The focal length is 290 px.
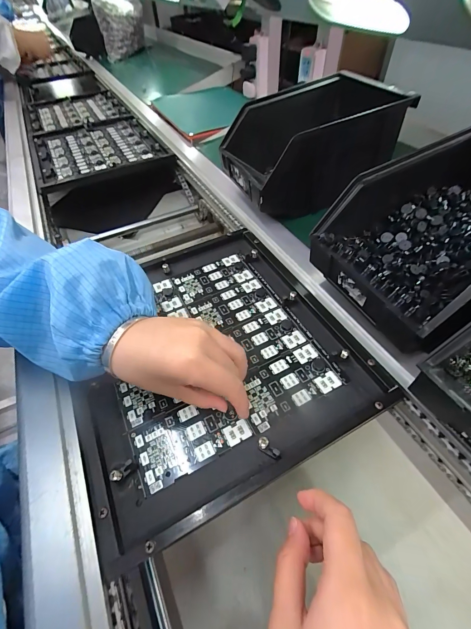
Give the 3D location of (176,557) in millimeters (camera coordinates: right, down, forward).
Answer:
(-57, 234, 279)

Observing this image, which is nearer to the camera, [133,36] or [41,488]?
[41,488]

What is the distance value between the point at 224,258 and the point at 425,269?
0.24m

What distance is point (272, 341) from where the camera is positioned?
31.3 centimetres

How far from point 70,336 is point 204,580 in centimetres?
25.8

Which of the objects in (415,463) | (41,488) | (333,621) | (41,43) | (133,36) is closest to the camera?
(333,621)

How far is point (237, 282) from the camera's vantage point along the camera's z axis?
0.38 metres

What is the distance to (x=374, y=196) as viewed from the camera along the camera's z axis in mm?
369

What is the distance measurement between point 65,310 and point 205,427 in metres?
0.15

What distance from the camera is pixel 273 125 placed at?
42.0cm

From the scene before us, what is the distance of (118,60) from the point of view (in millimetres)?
1273

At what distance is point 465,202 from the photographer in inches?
12.72

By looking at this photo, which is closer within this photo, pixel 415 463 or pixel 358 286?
pixel 358 286

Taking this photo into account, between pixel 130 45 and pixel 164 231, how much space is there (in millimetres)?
1216

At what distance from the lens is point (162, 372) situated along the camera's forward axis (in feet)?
0.69

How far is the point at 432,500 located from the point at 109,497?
0.32 m

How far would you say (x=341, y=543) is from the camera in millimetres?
148

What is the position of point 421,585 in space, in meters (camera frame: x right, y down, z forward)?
(0.169, 0.247, 0.266)

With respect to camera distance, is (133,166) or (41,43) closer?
(133,166)

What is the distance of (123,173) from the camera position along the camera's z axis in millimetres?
606

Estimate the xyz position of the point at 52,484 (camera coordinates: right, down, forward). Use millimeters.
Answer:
(-148, 136, 232)

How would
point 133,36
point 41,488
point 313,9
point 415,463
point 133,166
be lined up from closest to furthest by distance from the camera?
point 41,488 → point 415,463 → point 313,9 → point 133,166 → point 133,36
